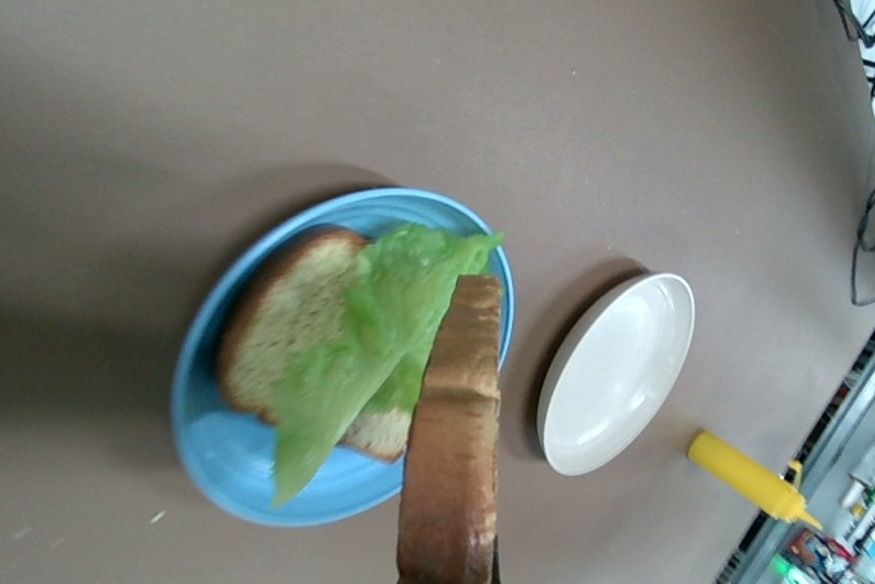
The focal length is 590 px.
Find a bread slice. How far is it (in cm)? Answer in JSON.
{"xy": [447, 513], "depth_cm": 11.2}
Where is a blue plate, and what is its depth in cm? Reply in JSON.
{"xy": [224, 444], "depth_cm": 29.4}
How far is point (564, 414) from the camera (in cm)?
51.4
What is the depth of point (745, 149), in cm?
52.5
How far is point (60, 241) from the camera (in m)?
0.218
